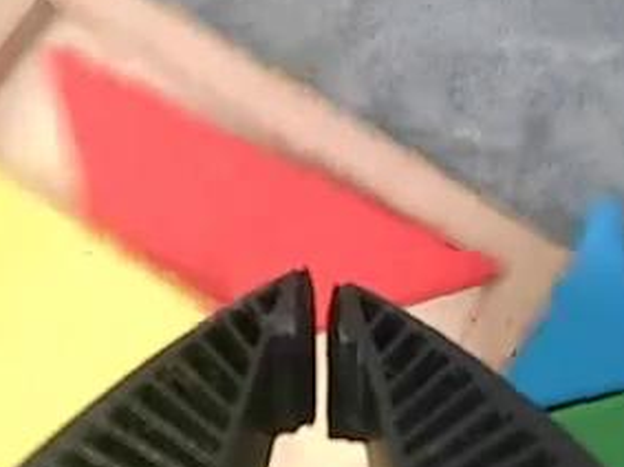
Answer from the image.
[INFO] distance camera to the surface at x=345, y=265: 183 mm.
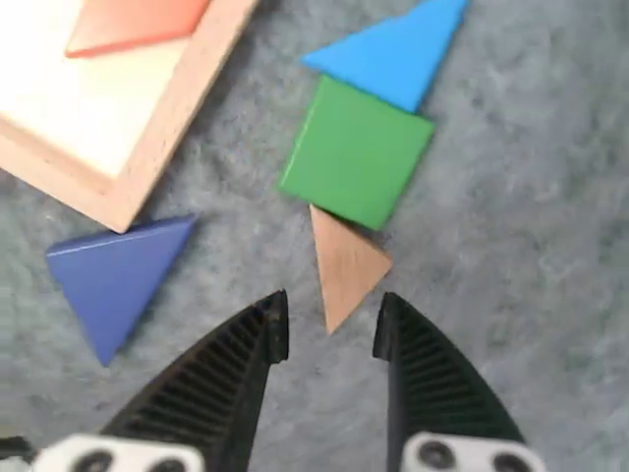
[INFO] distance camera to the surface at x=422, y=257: 152 mm.
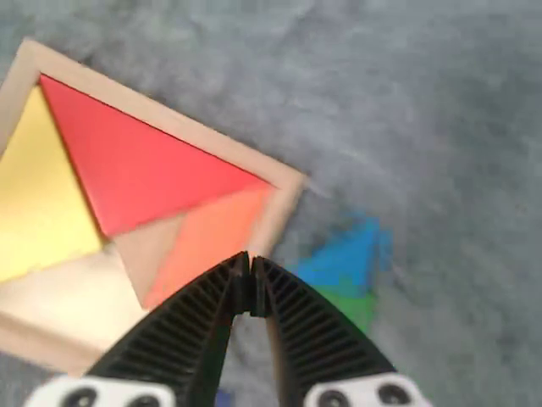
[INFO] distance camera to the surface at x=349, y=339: 89 mm.
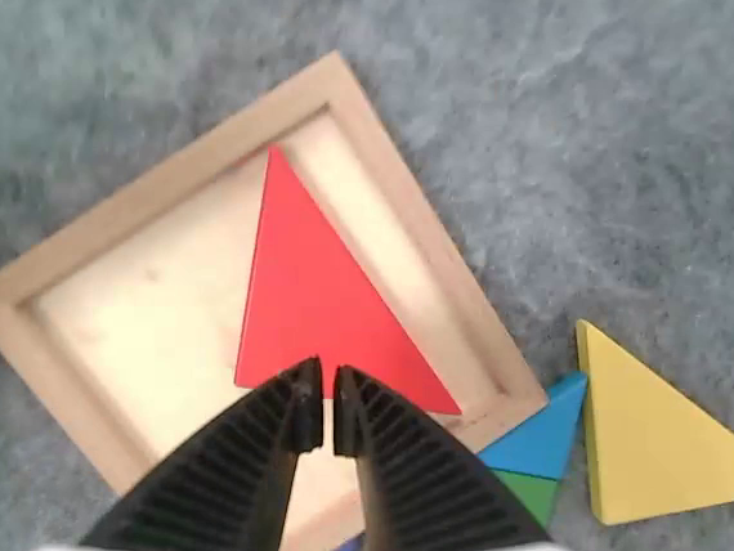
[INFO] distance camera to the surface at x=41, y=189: 165 mm.
